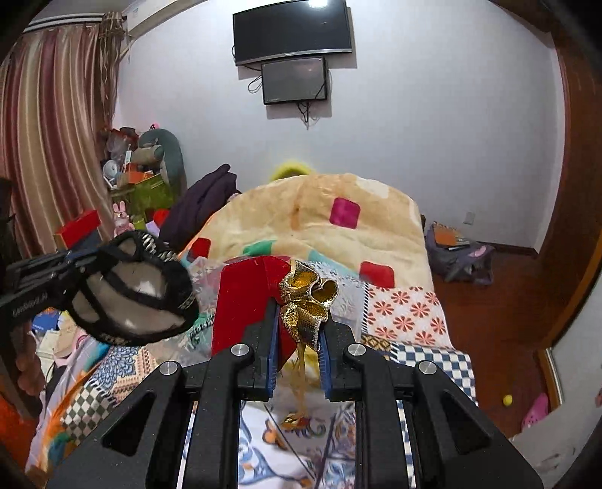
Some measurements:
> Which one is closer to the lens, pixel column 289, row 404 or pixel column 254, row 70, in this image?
Pixel column 289, row 404
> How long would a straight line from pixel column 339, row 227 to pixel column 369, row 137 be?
927mm
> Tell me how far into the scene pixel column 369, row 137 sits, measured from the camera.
1262mm
